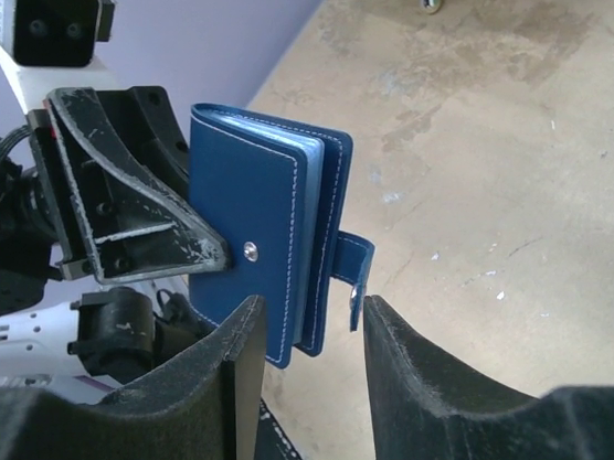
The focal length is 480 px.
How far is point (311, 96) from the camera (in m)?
0.628
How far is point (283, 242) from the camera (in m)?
0.191
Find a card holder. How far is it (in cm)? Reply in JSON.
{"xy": [270, 163], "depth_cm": 18.2}
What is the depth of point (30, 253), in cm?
33.3
